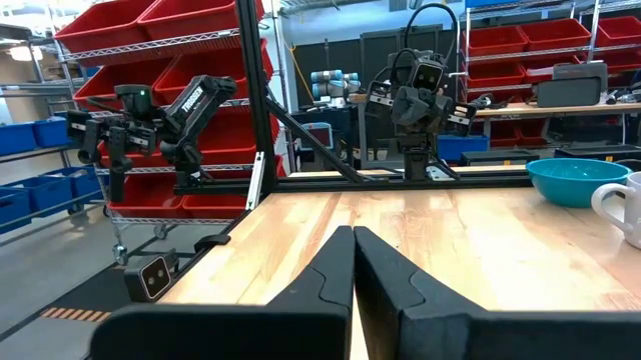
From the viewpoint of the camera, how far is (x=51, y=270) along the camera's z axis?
228.3 centimetres

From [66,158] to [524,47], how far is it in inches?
186.11

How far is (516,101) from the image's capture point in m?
3.314

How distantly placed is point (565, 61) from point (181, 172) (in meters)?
3.998

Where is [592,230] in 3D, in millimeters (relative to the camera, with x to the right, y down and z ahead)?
(419, 74, 498)

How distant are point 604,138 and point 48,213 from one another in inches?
196.99

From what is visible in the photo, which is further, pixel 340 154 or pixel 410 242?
pixel 340 154

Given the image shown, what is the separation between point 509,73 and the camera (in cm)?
342.1

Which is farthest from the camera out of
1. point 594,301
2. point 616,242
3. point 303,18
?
point 303,18

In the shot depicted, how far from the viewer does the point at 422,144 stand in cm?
72.1

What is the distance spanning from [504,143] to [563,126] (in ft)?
1.822

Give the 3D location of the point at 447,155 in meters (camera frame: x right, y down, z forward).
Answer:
(1.062, -0.230, 2.755)

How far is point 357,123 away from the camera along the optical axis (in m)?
2.971

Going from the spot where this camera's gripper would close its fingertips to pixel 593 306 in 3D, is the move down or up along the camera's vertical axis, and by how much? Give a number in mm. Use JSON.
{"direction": "down", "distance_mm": 113}

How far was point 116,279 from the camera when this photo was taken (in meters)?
2.100

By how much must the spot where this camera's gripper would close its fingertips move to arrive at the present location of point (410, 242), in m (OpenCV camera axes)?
(0.129, 0.076, 0.406)

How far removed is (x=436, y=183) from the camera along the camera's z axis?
2.437 feet

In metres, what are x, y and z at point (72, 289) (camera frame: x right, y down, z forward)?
(-1.562, 0.670, 2.014)

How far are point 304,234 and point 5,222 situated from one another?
9.496ft

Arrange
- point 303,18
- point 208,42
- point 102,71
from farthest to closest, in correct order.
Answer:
point 303,18, point 102,71, point 208,42

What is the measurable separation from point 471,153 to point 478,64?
1.586 m

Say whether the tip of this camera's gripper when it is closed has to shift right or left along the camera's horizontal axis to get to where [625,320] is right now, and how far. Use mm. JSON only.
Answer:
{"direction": "right", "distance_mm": 22}

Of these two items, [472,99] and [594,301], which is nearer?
[594,301]

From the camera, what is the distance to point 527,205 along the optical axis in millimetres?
615

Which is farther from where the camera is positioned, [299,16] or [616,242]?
[299,16]

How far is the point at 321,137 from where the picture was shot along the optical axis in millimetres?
2775

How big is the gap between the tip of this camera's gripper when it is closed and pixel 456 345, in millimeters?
67
